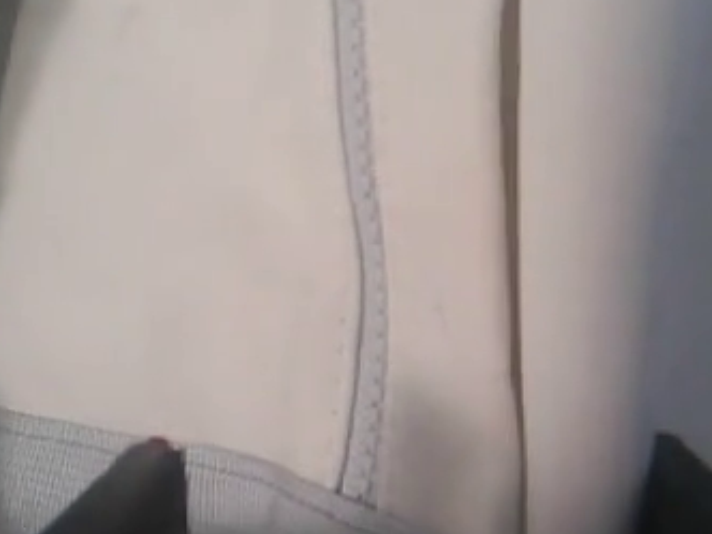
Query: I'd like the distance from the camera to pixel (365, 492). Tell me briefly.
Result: That's 10.7 cm.
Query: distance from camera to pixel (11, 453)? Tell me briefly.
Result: 15.6 cm.
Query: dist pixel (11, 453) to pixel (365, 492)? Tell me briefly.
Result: Around 7.1 cm.
